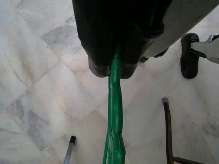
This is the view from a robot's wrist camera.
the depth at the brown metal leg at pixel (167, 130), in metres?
~0.494m.
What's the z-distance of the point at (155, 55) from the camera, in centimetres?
~26.1cm.
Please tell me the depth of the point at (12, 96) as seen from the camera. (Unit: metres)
~0.631m.
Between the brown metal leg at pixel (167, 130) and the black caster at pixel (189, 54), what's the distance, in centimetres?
~31.7cm.
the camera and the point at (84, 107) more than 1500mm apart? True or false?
False.
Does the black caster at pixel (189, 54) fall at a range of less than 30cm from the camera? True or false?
False.
